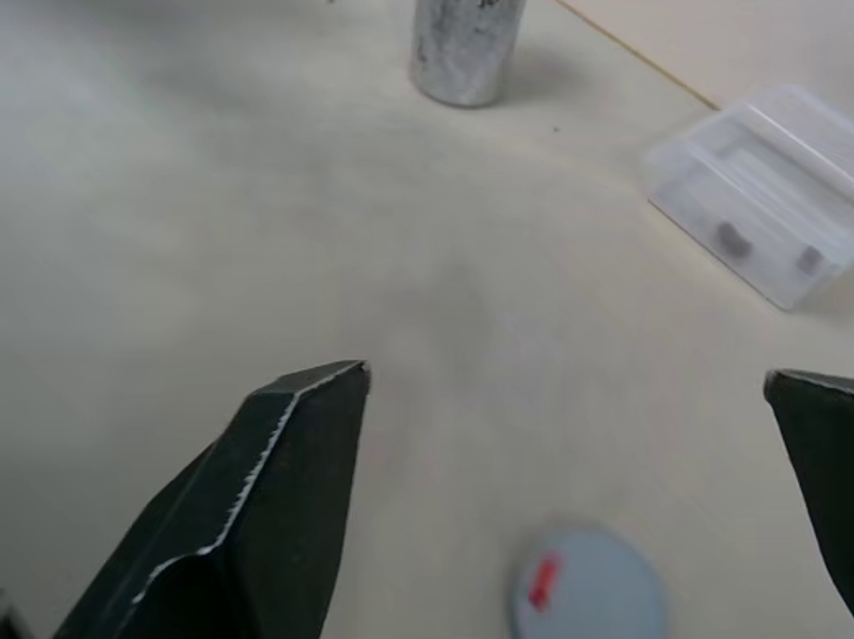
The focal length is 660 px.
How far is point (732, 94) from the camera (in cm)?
38.5
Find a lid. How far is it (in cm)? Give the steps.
Pixel: (590, 603)
Endpoints: (511, 617), (664, 592)
Span in the image = √((664 − 511)² + (617 − 592)²) = 155 px
Actual span ≈ 4.8 cm
Depth = focal length × actual span ÷ span in the image = 660 × 4.8 ÷ 155 = 20.4 cm
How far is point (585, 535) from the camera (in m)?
0.210
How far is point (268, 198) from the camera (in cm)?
26.7
